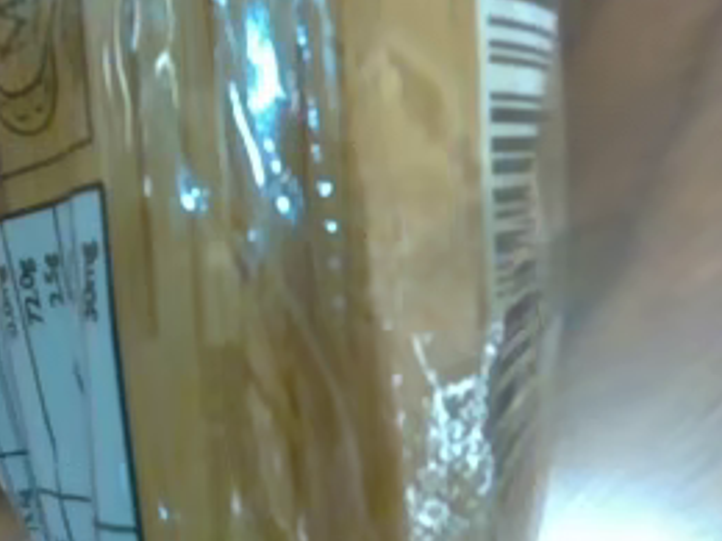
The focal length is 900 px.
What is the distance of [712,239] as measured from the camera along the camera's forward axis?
0.11 meters

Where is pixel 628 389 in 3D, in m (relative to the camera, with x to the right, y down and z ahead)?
(0.032, 0.014, 0.111)

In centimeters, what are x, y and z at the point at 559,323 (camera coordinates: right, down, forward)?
(2.4, 0.6, 10.9)

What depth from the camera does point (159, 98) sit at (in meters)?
0.06

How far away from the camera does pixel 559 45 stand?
0.10 meters

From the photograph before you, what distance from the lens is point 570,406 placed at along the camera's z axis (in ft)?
0.36

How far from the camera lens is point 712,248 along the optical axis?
0.355 ft

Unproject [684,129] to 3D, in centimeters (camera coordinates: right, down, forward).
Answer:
(3.7, -1.6, 10.6)

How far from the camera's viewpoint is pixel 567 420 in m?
0.11

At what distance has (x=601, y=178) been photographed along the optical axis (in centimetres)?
10.7

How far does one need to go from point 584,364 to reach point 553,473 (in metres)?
0.01

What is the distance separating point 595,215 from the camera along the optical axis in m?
0.11

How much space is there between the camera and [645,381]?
111mm
